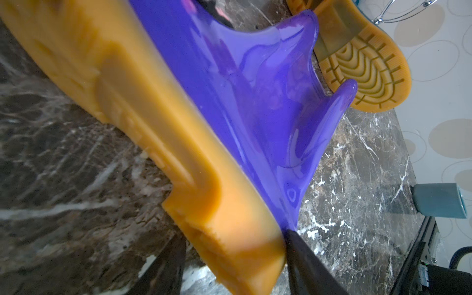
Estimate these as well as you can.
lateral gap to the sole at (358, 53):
17.7 cm to the right.
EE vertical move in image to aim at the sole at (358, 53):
Up.
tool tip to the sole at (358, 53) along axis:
20.3 cm.
